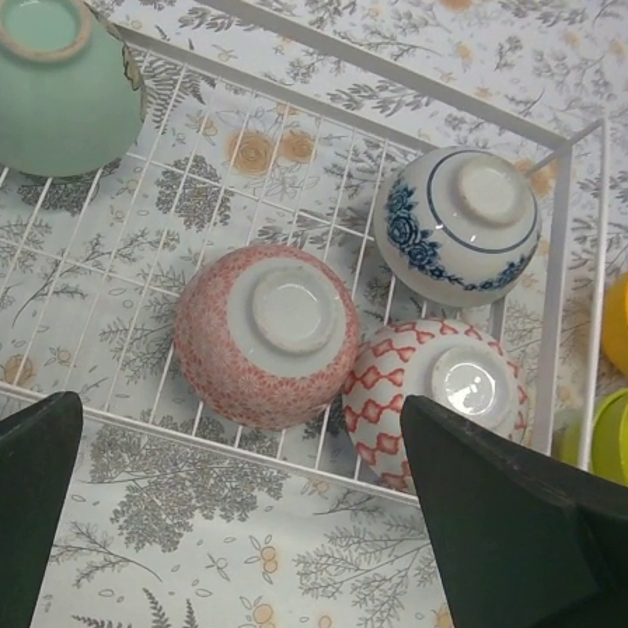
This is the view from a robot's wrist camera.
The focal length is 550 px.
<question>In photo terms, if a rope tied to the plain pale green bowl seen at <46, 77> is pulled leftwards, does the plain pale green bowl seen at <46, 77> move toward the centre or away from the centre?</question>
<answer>away from the centre</answer>
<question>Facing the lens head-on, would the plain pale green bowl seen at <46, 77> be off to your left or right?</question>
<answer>right</answer>
